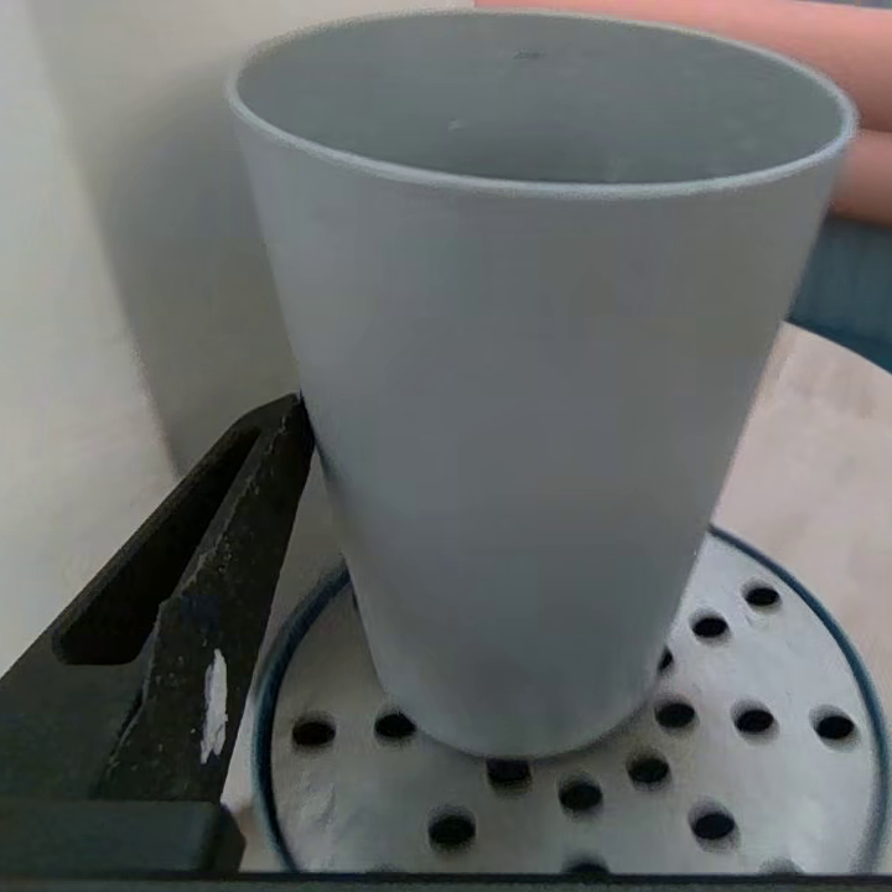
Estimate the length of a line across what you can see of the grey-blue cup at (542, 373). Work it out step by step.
Actual size ≈ 7.0 cm
Endpoints: (273, 276), (736, 444)
Size in the image = √((736 - 273)² + (444 - 276)²) = 493 px
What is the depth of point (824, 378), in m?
0.383
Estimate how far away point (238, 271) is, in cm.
13.1
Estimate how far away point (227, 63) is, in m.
0.117
